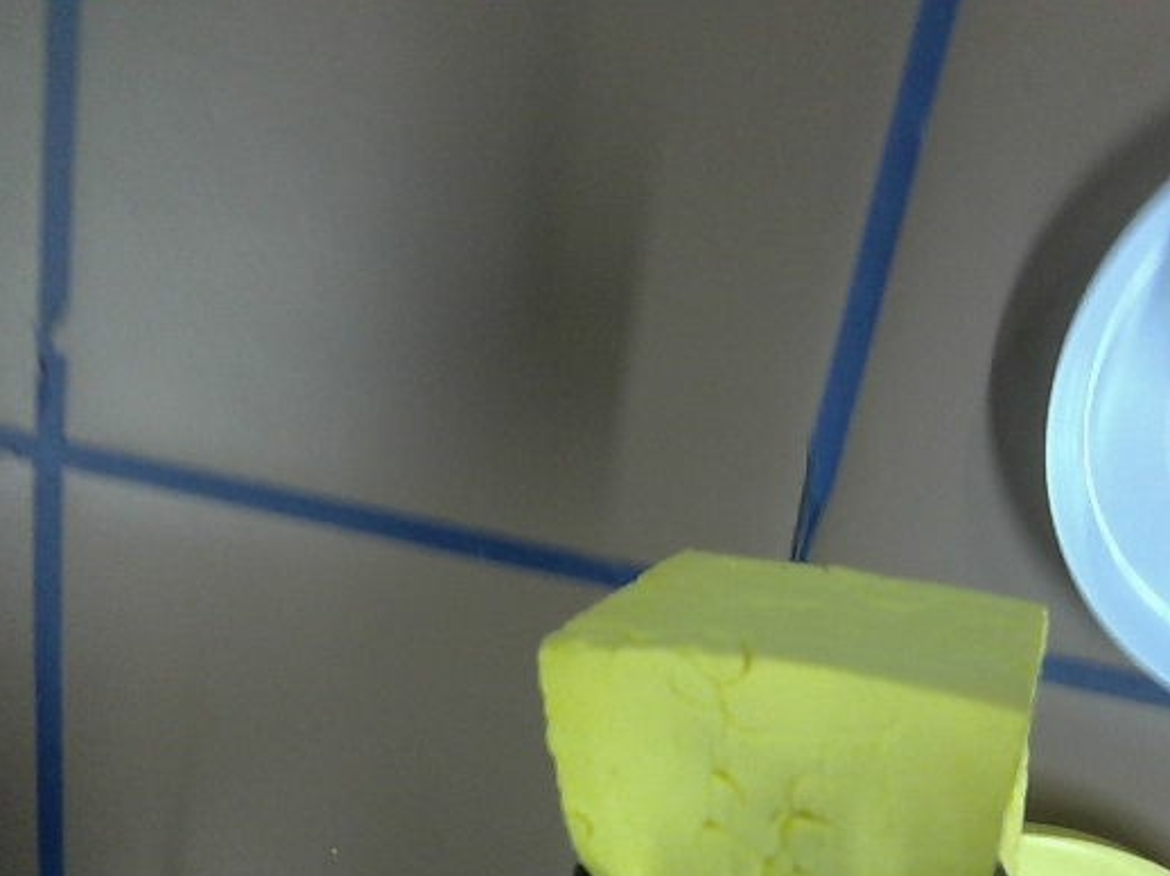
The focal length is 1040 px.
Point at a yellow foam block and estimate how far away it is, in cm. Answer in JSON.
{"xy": [784, 741], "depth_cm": 12.7}
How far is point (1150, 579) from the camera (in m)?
0.303
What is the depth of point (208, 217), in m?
0.312
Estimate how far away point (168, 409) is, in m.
0.331
